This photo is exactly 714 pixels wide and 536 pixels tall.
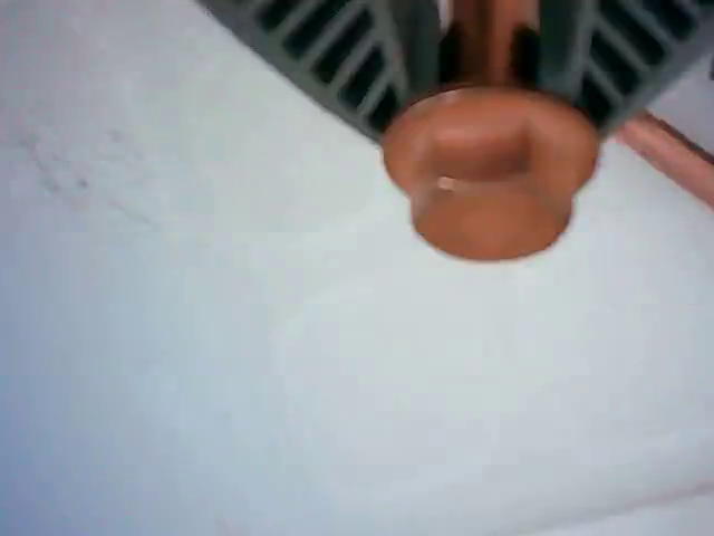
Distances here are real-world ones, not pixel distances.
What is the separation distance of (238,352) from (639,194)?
0.776 feet

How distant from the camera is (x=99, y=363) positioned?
8.91 inches

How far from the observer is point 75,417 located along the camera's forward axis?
223mm

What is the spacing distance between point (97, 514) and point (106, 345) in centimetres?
7.4

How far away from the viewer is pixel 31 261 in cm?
22.1

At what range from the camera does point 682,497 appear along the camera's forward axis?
0.29m

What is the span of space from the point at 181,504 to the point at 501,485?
0.526 feet

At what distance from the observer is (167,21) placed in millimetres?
237

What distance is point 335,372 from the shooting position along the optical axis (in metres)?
0.25

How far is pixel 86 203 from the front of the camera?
22.6cm

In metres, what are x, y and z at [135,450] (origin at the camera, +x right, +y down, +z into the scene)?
(-0.094, 0.085, 0.228)

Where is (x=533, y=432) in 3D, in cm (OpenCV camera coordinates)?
(10.1, 9.1, 27.2)

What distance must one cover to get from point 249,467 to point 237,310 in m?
0.07

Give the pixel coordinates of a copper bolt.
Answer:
[486,166]

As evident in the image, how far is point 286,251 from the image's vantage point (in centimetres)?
24.6
